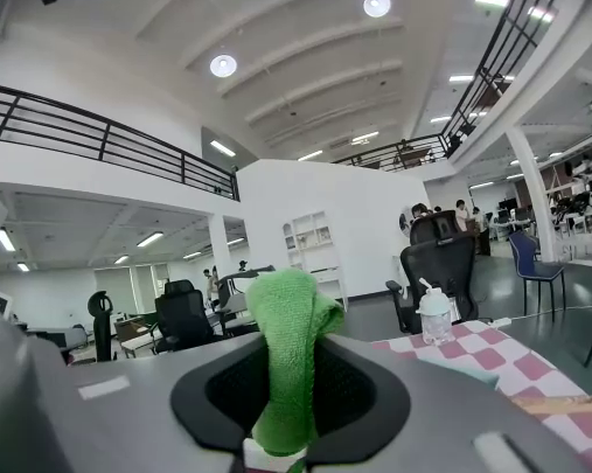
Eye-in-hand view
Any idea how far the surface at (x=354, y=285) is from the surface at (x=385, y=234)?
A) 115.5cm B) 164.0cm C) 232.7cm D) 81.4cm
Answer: A)
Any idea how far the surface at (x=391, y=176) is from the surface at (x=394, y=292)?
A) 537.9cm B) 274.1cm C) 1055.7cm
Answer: B)
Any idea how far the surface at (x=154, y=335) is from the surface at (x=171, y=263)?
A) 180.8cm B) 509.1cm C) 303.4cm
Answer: B)
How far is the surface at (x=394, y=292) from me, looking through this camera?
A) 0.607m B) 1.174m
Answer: B)
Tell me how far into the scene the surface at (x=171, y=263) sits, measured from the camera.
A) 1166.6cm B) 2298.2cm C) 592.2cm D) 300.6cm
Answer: C)
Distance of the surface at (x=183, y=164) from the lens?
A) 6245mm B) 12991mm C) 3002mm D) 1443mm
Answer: C)
